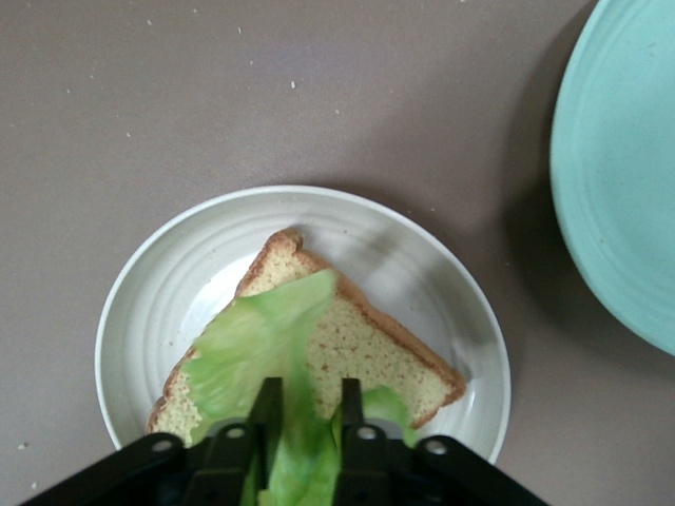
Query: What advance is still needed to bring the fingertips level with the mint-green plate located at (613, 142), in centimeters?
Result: 2.2 cm
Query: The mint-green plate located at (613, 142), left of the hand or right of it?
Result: right
